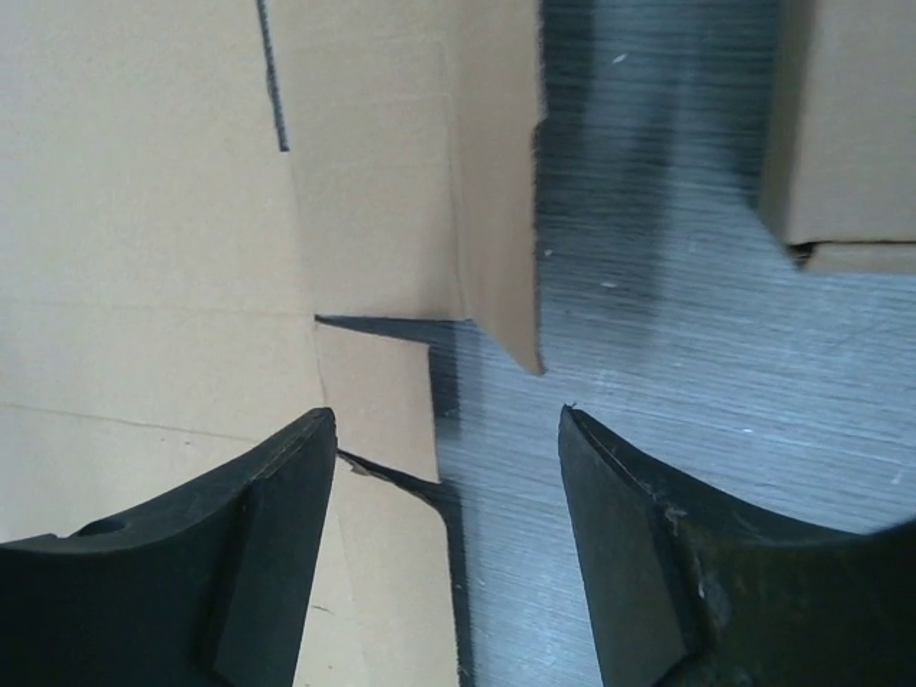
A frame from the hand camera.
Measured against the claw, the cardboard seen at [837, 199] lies right.
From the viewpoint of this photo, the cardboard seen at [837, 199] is 9.8 cm away.
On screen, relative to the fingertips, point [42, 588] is lower.
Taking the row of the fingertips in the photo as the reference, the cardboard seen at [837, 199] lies above it.
